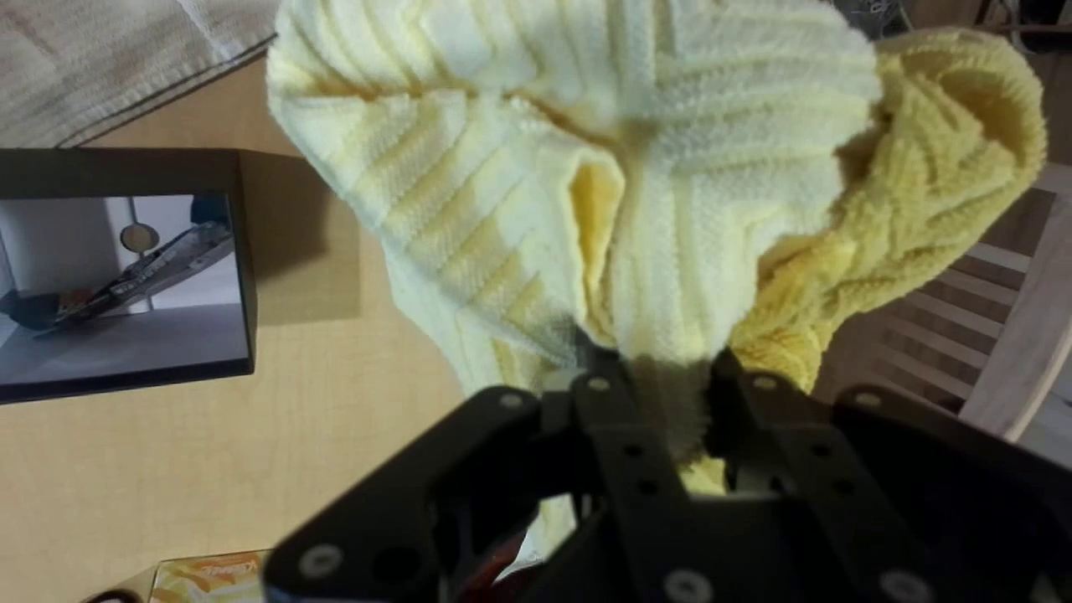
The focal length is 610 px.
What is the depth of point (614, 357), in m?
0.145
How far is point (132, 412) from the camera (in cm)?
47.9
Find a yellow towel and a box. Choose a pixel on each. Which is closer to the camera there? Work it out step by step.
Yellow towel: pixel (593, 223), depth ~ 14.1 cm
Box: pixel (128, 300), depth ~ 43.7 cm
Comparison: 14.1 < 43.7
Closer to the camera: yellow towel
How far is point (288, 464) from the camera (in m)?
0.545
